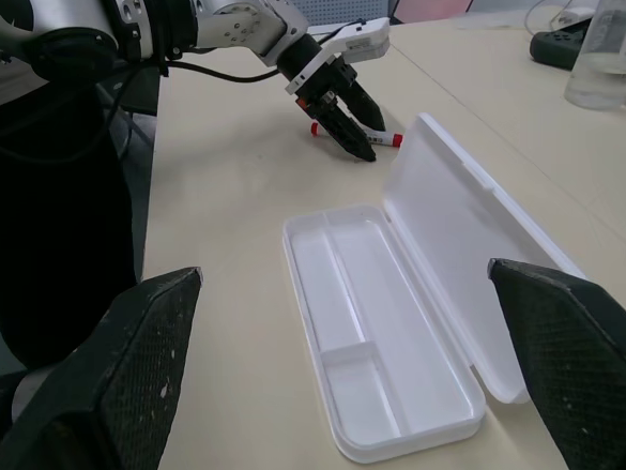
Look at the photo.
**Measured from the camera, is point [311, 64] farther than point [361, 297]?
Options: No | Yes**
Yes

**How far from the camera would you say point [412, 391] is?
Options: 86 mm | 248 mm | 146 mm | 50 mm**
248 mm

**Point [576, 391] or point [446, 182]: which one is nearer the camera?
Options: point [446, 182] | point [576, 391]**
point [576, 391]

